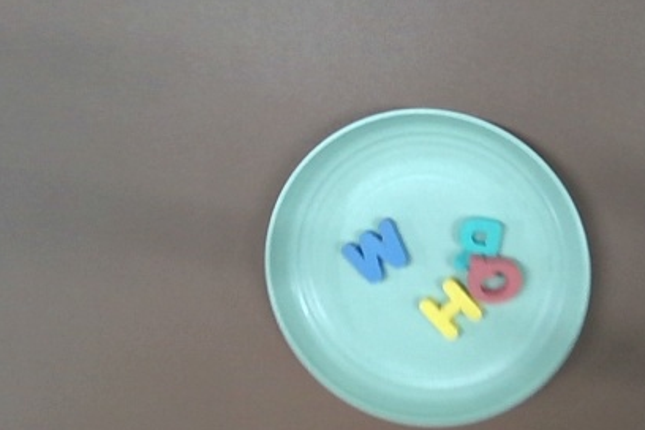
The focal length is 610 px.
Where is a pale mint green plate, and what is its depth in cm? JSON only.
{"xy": [426, 169], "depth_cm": 37.5}
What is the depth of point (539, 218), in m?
0.368
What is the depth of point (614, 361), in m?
0.394
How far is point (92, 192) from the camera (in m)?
0.423
